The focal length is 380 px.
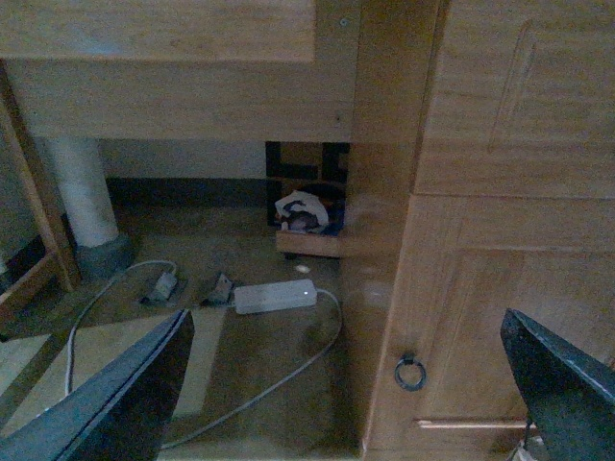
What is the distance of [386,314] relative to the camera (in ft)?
1.55

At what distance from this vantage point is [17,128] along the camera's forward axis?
827 millimetres

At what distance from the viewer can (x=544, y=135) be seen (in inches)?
13.73

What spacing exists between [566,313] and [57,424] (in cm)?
55.3

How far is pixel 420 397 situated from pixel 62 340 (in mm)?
779

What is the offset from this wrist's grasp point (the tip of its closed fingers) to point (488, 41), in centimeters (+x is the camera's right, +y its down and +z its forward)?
(13.8, -17.9, 20.6)

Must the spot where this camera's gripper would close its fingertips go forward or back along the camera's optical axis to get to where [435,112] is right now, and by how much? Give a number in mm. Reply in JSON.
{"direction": "forward", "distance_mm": 236}

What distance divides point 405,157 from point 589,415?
354 mm

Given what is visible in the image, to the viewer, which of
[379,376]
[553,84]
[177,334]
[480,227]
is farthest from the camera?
[379,376]

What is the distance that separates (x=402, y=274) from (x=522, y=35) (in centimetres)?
25.3

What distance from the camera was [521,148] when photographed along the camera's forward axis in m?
0.35

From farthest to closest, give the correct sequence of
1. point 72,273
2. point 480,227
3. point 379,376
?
point 72,273, point 379,376, point 480,227

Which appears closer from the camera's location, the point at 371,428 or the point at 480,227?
the point at 480,227

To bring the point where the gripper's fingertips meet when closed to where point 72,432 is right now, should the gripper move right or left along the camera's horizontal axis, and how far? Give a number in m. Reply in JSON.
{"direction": "left", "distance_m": 0.045}

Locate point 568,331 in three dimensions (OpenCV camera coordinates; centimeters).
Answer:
(33.7, 12.5, 49.0)

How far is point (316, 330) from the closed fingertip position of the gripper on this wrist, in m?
0.82

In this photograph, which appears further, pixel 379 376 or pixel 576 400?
pixel 379 376

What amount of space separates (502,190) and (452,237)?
6.8cm

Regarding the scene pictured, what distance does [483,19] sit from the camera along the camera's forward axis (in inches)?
11.79

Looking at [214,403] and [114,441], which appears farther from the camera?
[214,403]

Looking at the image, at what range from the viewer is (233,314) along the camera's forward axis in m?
0.93

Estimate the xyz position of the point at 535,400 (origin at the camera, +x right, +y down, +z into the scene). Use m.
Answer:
(0.053, 0.038, 0.088)

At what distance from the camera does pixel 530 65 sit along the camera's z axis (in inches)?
12.45

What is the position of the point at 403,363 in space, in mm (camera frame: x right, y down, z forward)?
(125, 168, 500)

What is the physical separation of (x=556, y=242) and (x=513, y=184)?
0.10 metres

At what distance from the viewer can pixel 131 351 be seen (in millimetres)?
78

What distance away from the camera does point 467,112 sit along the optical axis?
0.34 metres
